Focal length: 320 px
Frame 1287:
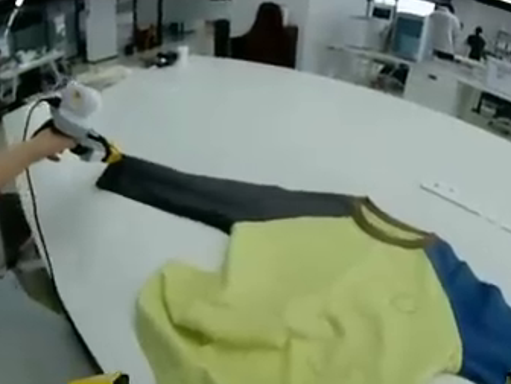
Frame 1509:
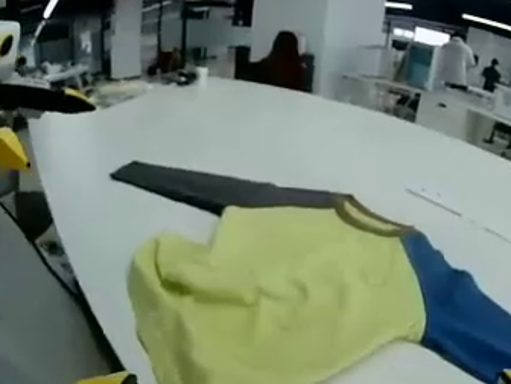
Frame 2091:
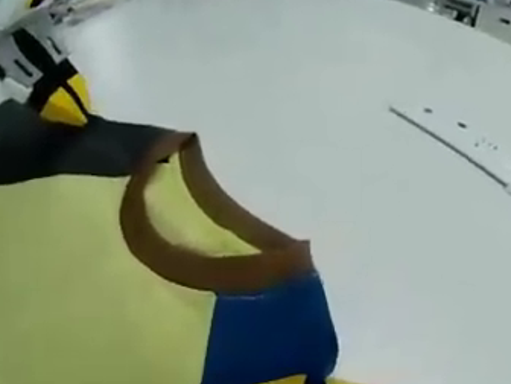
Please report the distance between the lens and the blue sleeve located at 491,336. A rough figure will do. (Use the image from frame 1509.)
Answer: Roughly 263 mm.
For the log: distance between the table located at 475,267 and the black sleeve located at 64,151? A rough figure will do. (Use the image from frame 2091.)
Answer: Just about 324 mm.
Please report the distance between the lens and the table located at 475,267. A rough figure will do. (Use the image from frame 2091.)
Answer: 140 mm or so.
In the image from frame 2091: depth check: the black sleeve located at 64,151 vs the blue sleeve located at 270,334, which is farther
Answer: The black sleeve is further.
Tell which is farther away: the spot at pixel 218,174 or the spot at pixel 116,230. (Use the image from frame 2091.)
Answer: That's the spot at pixel 218,174.
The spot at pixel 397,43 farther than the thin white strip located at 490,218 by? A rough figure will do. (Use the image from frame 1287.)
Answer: The spot at pixel 397,43 is 1737 mm farther back.
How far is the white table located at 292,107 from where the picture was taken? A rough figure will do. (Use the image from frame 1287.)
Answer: I'd estimate 902 mm.
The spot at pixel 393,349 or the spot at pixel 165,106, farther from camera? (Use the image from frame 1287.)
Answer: The spot at pixel 165,106 lies farther out.
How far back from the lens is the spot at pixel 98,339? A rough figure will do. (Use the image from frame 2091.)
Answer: Maybe 129 mm.
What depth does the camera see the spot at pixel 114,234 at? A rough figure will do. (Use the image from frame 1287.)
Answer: The spot at pixel 114,234 sits about 447 mm away.
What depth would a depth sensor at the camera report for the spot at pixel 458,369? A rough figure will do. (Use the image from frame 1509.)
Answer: Maybe 239 mm.
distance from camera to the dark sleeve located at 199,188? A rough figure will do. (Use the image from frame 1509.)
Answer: 578 mm from the camera.
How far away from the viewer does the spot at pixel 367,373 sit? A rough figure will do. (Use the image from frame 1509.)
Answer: 250 mm.
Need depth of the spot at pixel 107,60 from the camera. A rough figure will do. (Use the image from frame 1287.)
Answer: Its depth is about 5781 mm.
